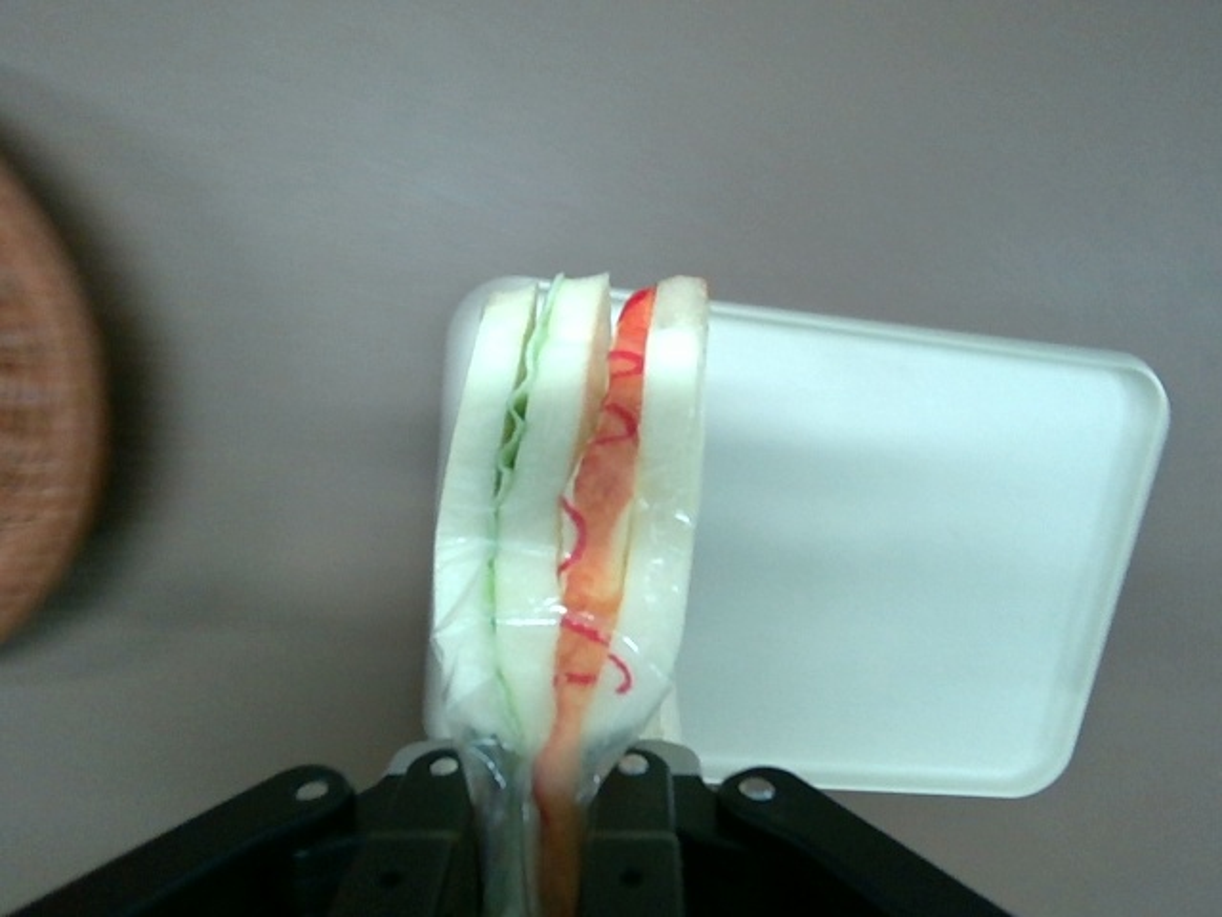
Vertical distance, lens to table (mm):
369
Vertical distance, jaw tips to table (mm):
221
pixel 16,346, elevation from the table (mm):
40
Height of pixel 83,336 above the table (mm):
49
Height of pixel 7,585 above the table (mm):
56
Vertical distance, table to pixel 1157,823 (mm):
0
